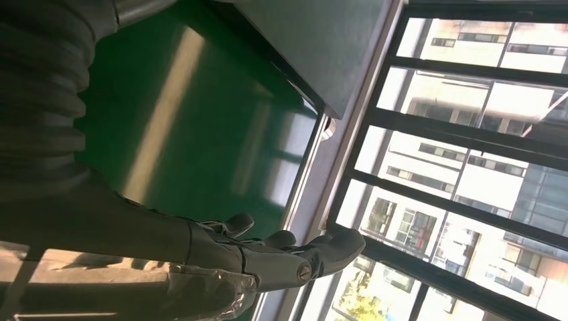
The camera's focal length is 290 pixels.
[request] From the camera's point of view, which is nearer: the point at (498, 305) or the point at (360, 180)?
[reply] the point at (498, 305)
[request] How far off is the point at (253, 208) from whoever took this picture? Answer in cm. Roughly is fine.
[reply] about 57 cm
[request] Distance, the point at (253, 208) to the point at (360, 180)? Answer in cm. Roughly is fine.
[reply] about 217 cm
